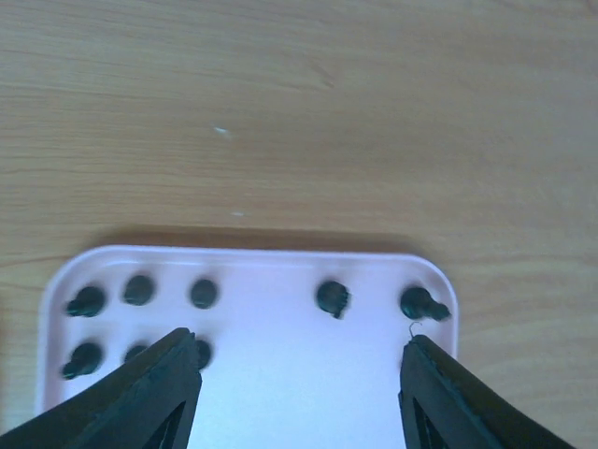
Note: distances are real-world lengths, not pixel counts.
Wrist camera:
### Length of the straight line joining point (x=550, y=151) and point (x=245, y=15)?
211 millimeters

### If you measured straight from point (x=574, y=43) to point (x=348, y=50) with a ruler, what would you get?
162 millimeters

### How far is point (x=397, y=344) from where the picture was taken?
216 millimeters

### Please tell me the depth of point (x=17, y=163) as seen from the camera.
188 millimeters

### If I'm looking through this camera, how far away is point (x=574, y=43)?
248 millimeters

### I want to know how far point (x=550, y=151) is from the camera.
238 millimeters

